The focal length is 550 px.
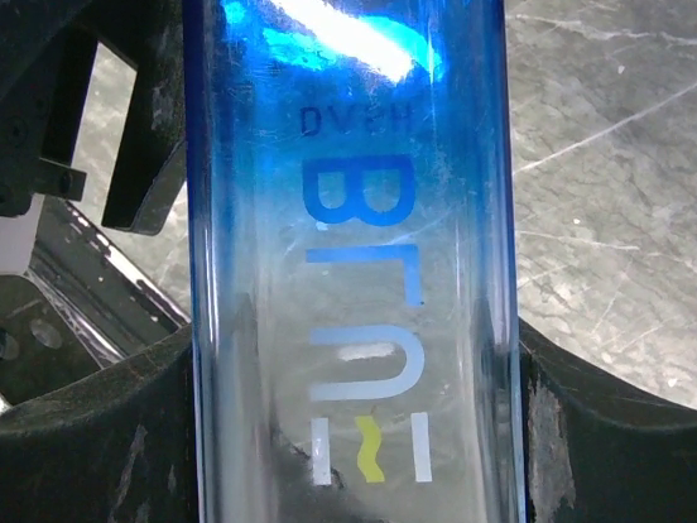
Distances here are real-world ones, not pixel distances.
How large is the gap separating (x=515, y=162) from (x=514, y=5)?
0.108 m

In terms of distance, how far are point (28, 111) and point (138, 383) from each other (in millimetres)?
80

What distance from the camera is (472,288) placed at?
0.095 m

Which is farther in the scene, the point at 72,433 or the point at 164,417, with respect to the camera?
the point at 164,417

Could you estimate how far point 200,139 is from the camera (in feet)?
0.329

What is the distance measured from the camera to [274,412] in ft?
0.318

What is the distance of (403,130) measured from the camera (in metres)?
0.097

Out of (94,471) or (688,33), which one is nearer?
(94,471)

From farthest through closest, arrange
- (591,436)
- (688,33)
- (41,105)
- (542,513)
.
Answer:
(688,33) > (41,105) > (542,513) > (591,436)

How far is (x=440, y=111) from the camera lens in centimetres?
9.6

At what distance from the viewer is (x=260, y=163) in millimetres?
99

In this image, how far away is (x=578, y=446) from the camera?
7.1 cm

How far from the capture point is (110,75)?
432mm

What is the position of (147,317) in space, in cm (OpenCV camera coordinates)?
(-15.8, 4.4, 44.9)

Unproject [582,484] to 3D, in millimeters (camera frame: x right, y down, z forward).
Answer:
(31, 29, 70)

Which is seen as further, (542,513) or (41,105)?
(41,105)

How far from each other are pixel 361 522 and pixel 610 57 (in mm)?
367

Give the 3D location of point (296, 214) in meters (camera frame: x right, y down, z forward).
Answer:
(-0.009, -0.008, 0.098)

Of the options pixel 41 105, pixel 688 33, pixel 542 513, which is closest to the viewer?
pixel 542 513

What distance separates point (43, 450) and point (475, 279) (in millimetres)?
66

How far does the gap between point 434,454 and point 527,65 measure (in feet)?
1.121

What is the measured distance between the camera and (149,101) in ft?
0.540
